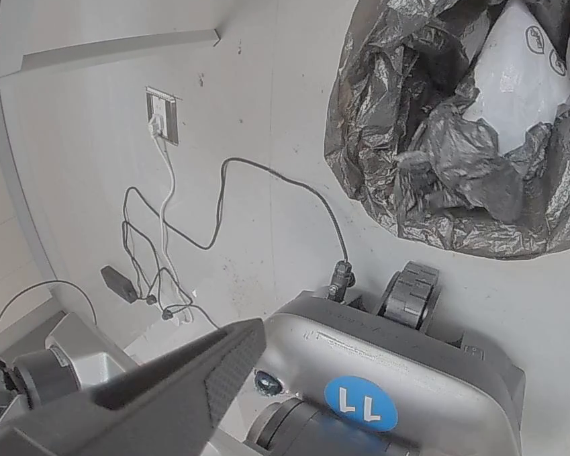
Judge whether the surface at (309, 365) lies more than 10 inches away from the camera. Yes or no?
Yes.
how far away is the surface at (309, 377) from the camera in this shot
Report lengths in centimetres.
Estimated at 47.5 centimetres.
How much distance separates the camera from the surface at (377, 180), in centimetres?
That's 25.2 centimetres.
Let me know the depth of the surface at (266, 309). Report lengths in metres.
Roughly 0.955 metres from the viewpoint.
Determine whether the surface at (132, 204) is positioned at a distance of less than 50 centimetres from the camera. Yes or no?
No.
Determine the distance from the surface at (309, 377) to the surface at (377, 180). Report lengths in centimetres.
approx 32.7 centimetres
